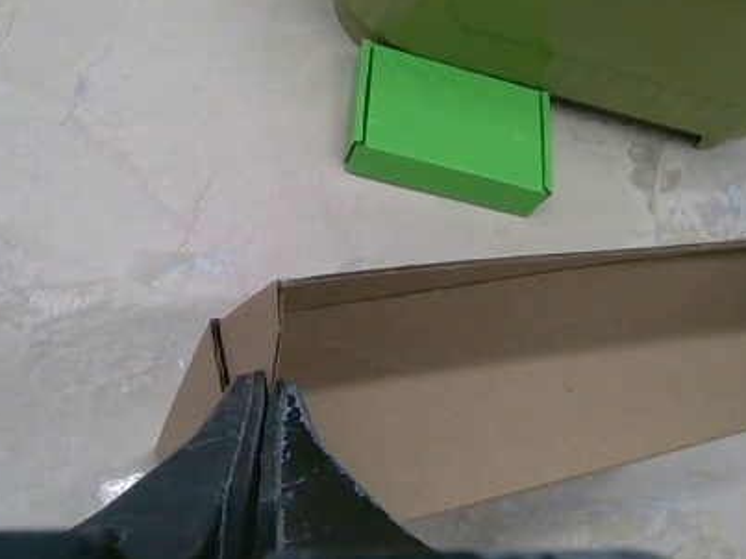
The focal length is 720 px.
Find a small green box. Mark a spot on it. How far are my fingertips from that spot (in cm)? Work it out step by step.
Where the fingertips would meet: pixel (268, 399), depth ≈ 14.8 cm
Small green box: pixel (454, 134), depth ≈ 44.3 cm
Forward = object depth - fingertip depth = 44.3 - 14.8 = 29.5 cm
Right of the fingertips ≈ 9.8 cm
Down from the fingertips ≈ -11.4 cm
Total distance = √(forward² + right² + down²) = √(29.5² + 9.8² + (-11.4)²) = 33.1 cm
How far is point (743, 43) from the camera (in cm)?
41.6
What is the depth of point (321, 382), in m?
0.188
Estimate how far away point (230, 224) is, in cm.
40.7
